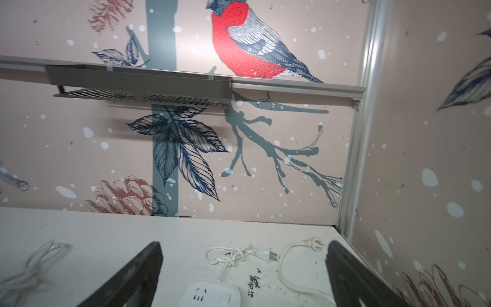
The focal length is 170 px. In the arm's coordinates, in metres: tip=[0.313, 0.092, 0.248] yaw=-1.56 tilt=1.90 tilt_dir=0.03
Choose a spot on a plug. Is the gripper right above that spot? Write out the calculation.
Plug: at (263, 254)
Where the gripper would land: below the image
Error right in the image ≈ 0.067 m
Error up in the image ≈ 0.286 m
Image right, in the arm's axes = (cos(yaw), sin(yaw)) = (cos(-1.56), sin(-1.56)) = (0.011, -1.000)
Image up, in the arm's axes = (-sin(yaw), cos(yaw)) = (1.000, 0.011)
Move = error right × image right + error up × image up = 0.067 × (0.011, -1.000) + 0.286 × (1.000, 0.011) = (0.287, -0.064) m
New position = tip + move = (0.313, 0.092) + (0.287, -0.064) = (0.600, 0.028) m
Length of the move = √(0.287² + (-0.064)²) = 0.294 m
Lined up (within 0.02 m)? 0.294 ≥ 0.02, so no
